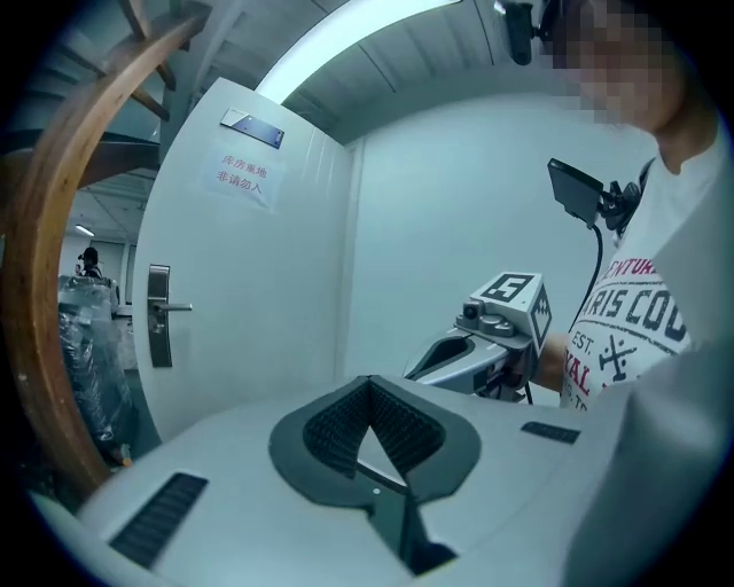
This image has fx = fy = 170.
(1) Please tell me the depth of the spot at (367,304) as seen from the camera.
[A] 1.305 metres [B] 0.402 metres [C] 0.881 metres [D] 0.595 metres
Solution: [C]
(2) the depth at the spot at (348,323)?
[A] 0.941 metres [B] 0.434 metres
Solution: [A]
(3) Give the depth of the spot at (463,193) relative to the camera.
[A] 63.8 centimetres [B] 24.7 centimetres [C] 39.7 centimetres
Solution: [A]
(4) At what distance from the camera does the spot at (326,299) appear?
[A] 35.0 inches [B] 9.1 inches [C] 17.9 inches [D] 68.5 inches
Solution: [A]
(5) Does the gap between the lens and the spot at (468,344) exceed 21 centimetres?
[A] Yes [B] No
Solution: [B]
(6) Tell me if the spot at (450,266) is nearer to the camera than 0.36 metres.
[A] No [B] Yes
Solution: [A]
